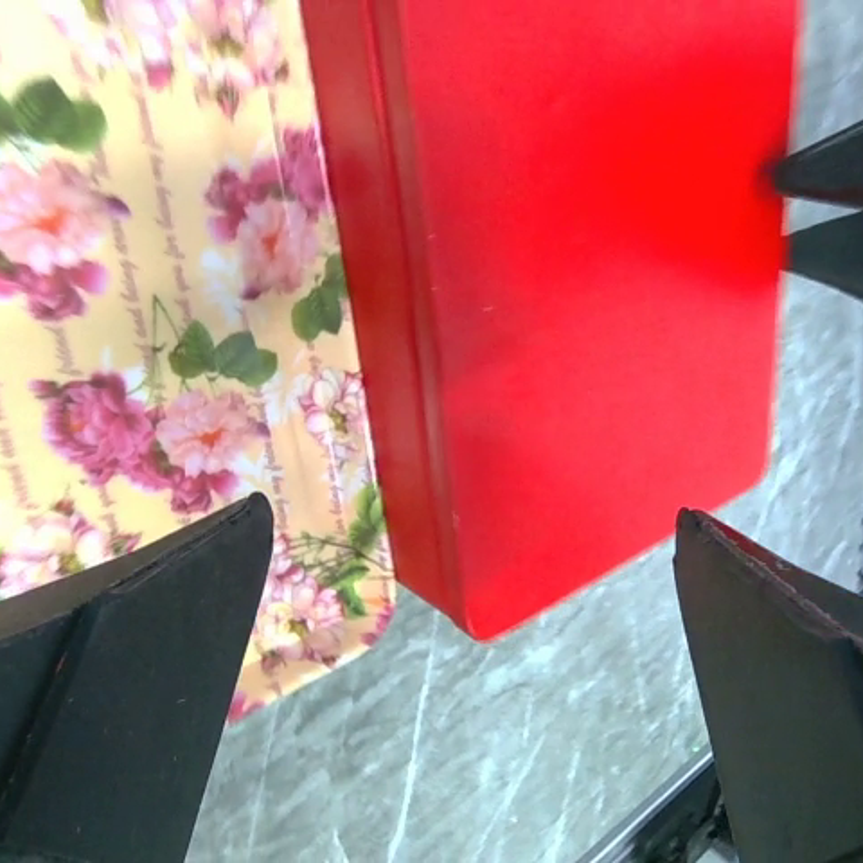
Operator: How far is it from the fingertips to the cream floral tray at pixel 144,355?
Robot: Distance from the claw tips to the cream floral tray at pixel 144,355 is estimated at 13.9 centimeters.
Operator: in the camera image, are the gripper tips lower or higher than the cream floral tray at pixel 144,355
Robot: In the camera image, the gripper tips appear lower than the cream floral tray at pixel 144,355.
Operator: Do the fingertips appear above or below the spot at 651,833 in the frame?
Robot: The fingertips appear above the spot at 651,833 in the frame.
